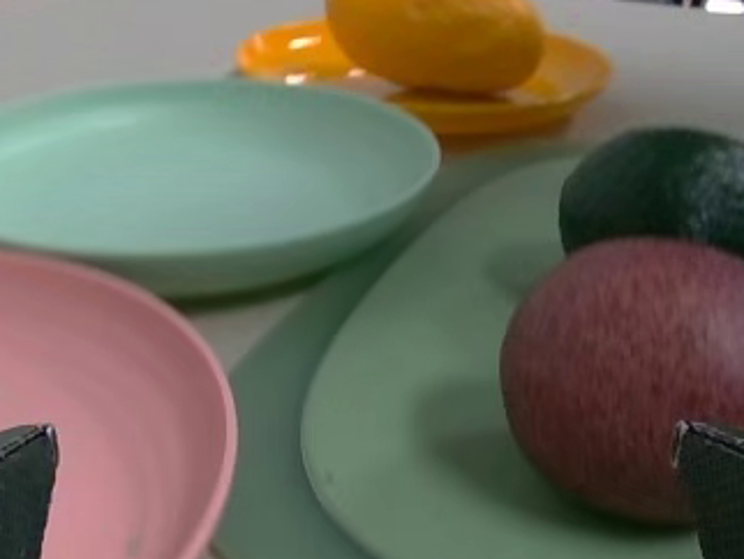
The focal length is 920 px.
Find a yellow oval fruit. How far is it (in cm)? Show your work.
Position in the image: (414, 24)
Endpoints: (327, 15), (545, 40)
Apparent size = sqrt((545 - 327)^2 + (40 - 15)^2) = 219 px
Actual size ≈ 10.6 cm
Distance = focal length * actual size / apparent size = 920 * 10.6 / 219 = 44.5 cm
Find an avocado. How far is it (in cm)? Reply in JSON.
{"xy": [692, 185], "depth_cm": 24.4}
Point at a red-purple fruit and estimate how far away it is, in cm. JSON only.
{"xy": [645, 336], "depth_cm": 17.3}
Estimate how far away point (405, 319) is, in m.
0.268
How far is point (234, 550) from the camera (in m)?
0.193
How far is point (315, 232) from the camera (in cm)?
27.4
